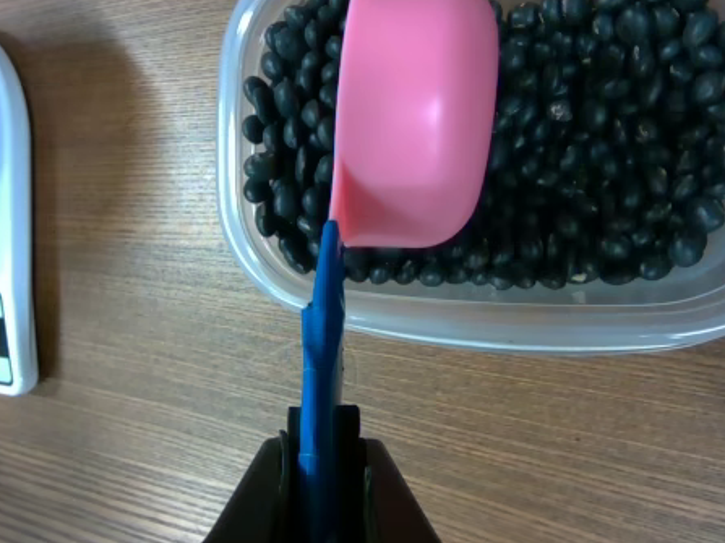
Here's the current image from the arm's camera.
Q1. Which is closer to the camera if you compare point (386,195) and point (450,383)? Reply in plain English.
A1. Point (386,195) is closest.

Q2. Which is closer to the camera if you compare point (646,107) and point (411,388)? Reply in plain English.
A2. Point (646,107) is closest.

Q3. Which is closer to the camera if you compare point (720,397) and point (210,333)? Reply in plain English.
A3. Point (720,397) is closest.

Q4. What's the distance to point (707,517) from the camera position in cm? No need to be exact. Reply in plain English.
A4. 19 cm from the camera.

